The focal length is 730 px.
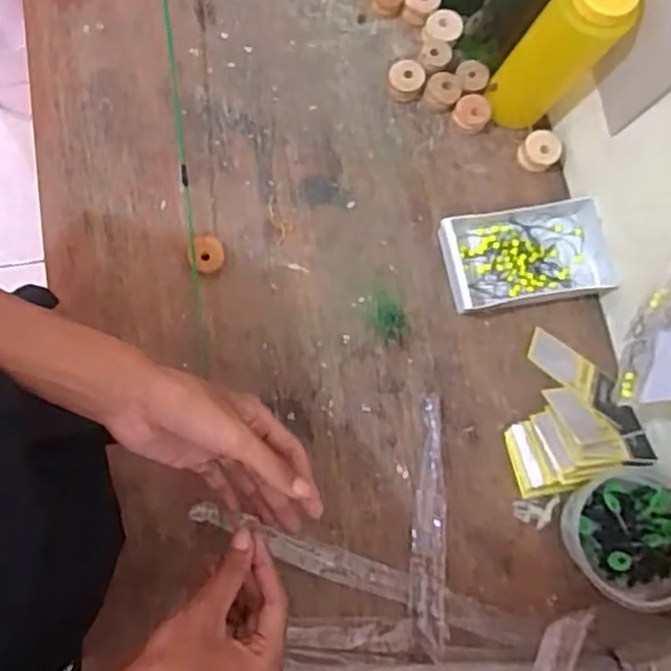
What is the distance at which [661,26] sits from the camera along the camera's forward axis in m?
0.575

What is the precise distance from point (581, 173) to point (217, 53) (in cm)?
35.8

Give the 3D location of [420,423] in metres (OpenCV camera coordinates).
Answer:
(0.065, 0.070, 0.664)

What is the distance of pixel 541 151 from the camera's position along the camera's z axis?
0.704 metres

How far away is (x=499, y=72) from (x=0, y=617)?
594 mm

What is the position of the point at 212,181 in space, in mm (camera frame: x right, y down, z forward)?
(-120, -149, 669)

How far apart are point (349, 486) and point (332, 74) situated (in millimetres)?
389

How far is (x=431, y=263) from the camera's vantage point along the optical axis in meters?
0.691

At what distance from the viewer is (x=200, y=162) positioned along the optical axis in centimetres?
66.8

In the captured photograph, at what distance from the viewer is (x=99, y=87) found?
2.176 ft

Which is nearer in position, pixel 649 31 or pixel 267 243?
pixel 649 31

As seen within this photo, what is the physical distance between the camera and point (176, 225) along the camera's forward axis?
661 mm

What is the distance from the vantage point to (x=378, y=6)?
2.305 ft

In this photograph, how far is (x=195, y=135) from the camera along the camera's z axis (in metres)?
0.670

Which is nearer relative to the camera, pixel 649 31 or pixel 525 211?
pixel 649 31

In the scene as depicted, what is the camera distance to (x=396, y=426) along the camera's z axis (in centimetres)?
66.5

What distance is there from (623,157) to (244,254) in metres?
0.328

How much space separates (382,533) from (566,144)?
388 mm

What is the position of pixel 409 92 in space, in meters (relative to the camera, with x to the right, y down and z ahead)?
(0.066, -0.237, 0.697)

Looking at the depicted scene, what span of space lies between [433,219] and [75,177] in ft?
1.109
